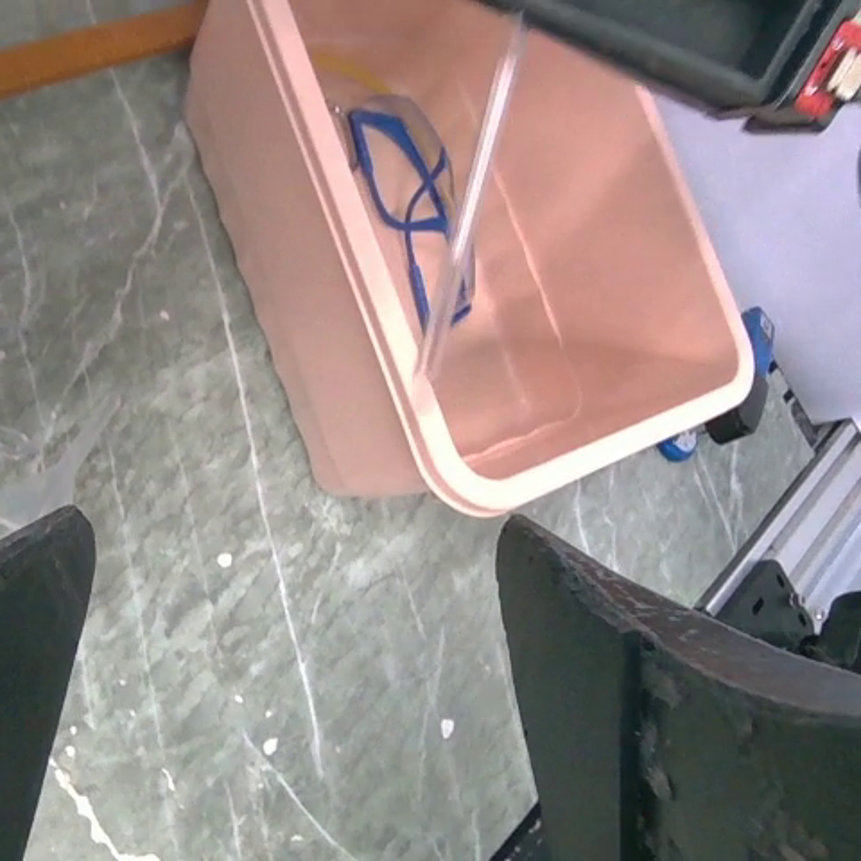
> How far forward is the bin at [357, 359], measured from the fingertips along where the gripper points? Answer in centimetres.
14.5
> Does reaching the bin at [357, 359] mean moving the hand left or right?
right
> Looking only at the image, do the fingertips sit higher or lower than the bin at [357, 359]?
lower
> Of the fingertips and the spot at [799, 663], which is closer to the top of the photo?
the fingertips
